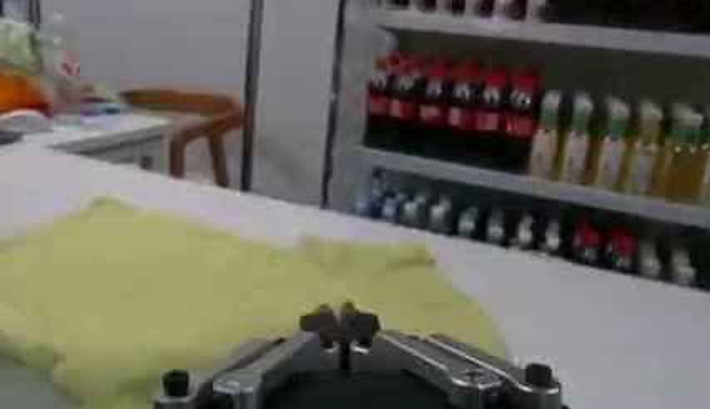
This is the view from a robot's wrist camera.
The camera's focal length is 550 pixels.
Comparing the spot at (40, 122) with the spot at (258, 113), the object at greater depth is the spot at (258, 113).
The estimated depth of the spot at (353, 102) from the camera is 156.9 centimeters.
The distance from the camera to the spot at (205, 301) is 48.3 centimeters.
